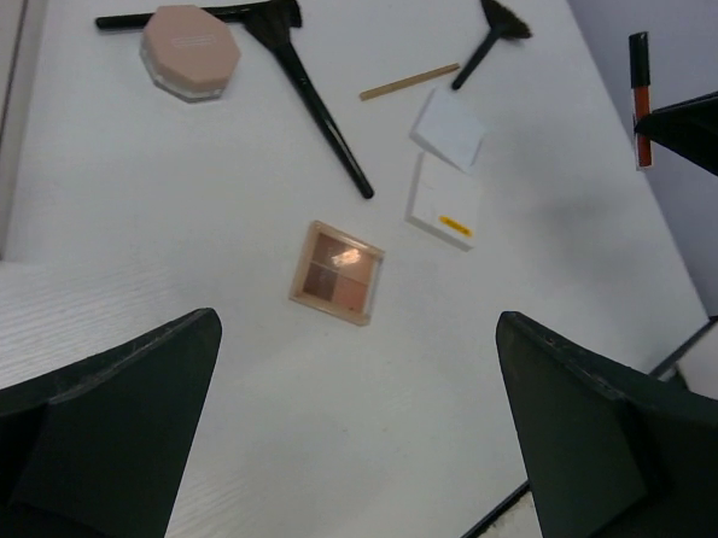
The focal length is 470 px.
Quick one: tapping the round pink compact to move it farther from the square pink-brown palette. right or left side, as seen in the image? right
If the picture were mirrored horizontally, on which side of the round pink compact would the square pink-brown palette show up, right or left? left
